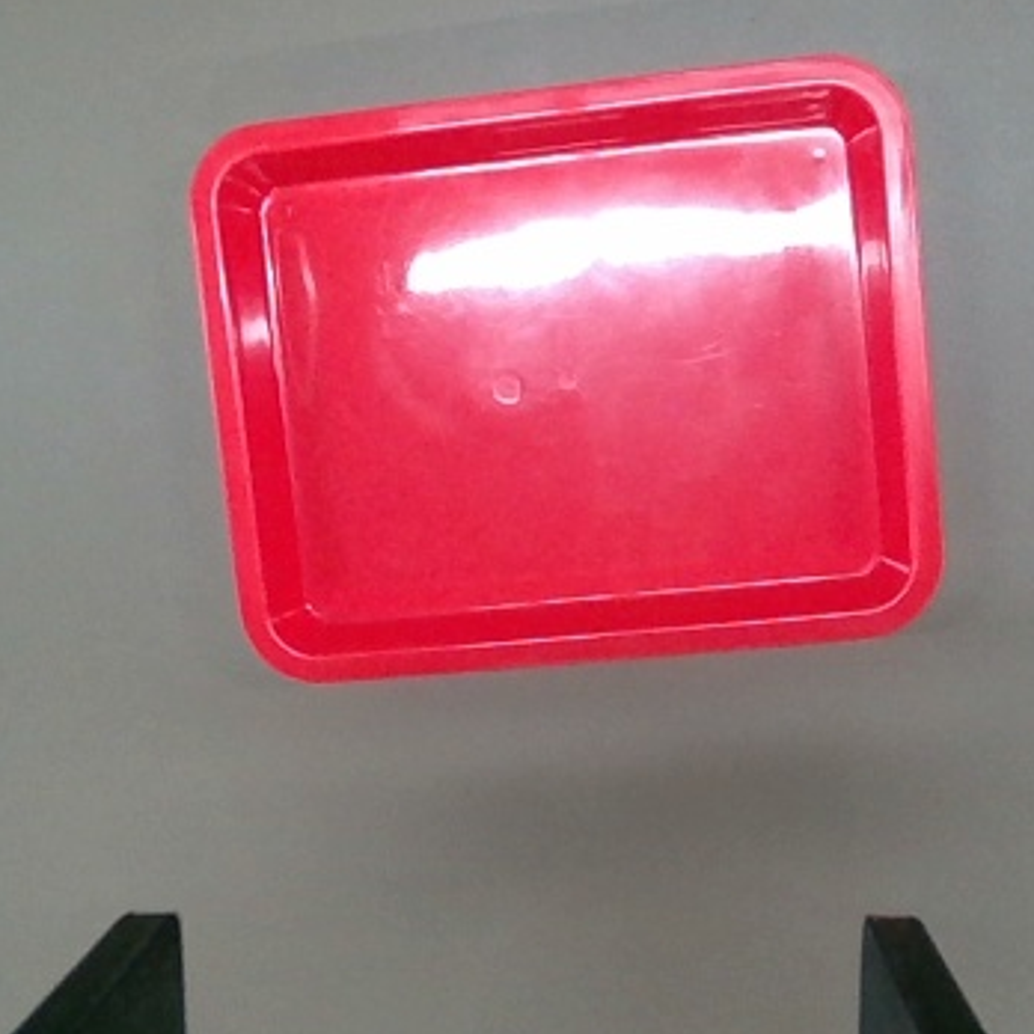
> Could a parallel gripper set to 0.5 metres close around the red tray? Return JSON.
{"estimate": true}
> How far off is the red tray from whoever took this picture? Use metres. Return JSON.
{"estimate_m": 0.522}
